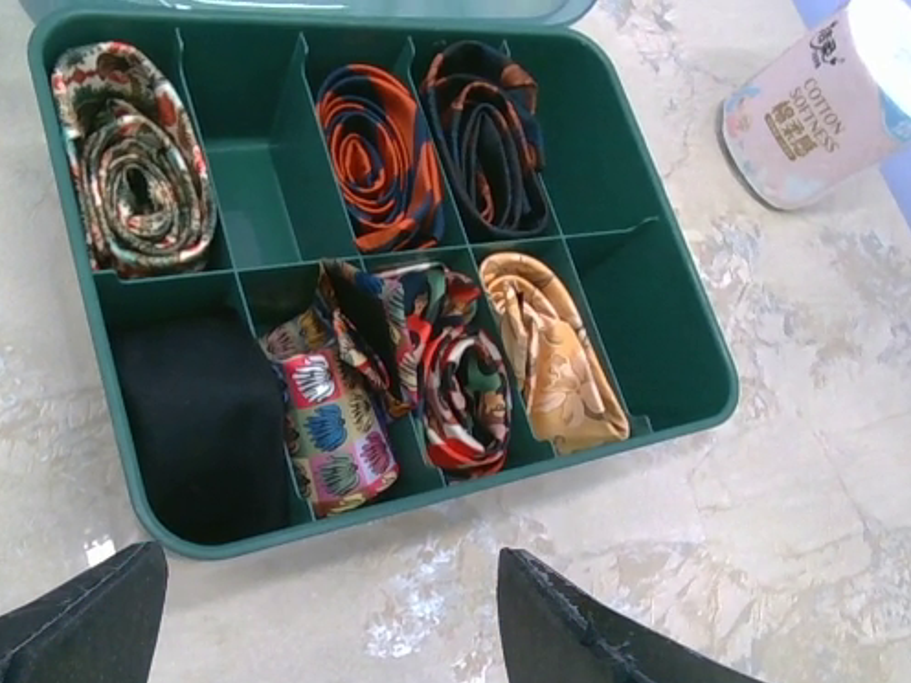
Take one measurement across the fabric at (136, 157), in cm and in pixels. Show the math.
Actual size ≈ 10.4 cm
Edge pixels: (110, 42), (163, 273)
Apparent size = sqrt((163 - 110)^2 + (273 - 42)^2) = 237 px
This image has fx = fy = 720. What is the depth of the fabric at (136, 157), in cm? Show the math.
Distance from the camera = focal length * actual size / apparent size = 720 * 10.4 / 237 = 31.6 cm
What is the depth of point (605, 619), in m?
0.102
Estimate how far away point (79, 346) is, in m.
0.341
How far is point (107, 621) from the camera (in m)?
0.115
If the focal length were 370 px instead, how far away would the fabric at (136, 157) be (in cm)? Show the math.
Distance from the camera = focal length * actual size / apparent size = 370 * 10.4 / 237 = 16.2 cm
